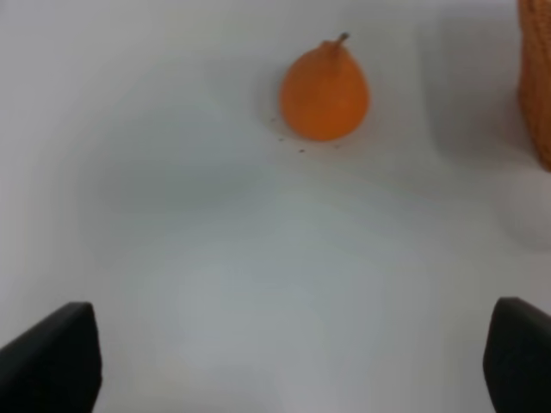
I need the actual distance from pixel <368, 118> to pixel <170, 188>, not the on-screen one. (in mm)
191 millimetres
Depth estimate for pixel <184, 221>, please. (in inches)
16 inches
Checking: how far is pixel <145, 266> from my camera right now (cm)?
39 centimetres
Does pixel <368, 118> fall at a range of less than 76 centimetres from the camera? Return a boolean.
True
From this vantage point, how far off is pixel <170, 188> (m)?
0.43 metres
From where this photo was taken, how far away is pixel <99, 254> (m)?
0.40 metres
